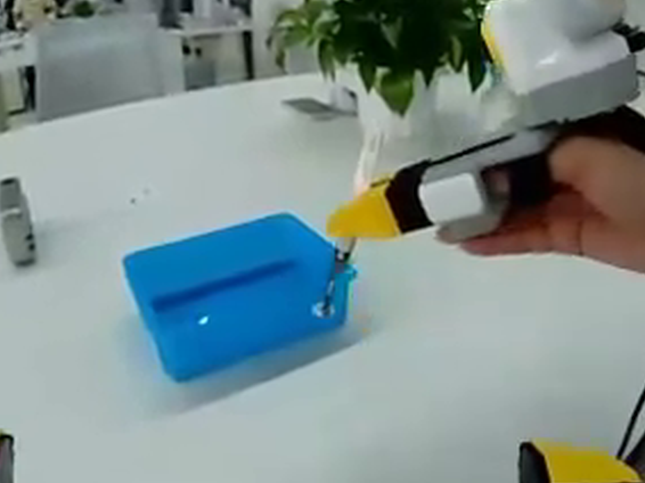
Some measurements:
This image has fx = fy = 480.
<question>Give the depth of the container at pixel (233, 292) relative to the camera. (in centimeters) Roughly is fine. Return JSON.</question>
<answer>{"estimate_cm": 44}</answer>
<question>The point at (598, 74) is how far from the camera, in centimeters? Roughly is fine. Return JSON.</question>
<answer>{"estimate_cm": 18}</answer>
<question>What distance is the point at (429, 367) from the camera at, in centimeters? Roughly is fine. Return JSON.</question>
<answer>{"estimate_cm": 36}</answer>
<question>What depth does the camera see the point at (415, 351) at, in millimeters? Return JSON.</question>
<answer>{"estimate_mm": 379}</answer>
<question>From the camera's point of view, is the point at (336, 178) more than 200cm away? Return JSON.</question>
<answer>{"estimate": false}</answer>
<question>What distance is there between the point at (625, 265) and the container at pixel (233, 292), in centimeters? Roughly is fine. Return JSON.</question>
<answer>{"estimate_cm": 33}</answer>
